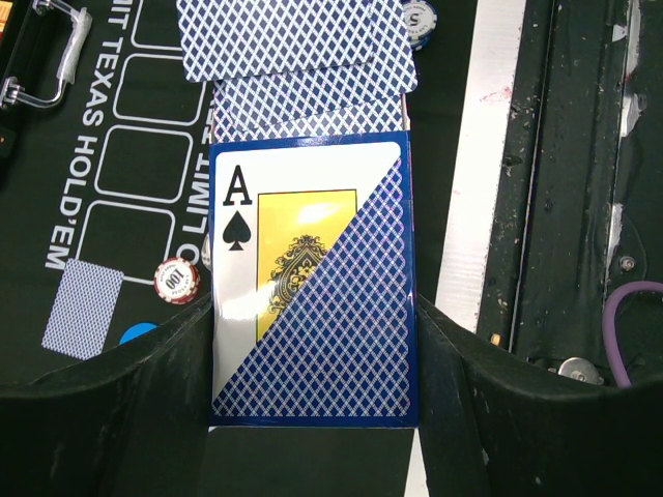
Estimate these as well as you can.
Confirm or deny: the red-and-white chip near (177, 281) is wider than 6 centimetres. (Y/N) N
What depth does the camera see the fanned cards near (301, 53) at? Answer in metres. 0.131 metres
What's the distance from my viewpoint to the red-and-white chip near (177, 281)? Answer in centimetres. 36.4 centimetres
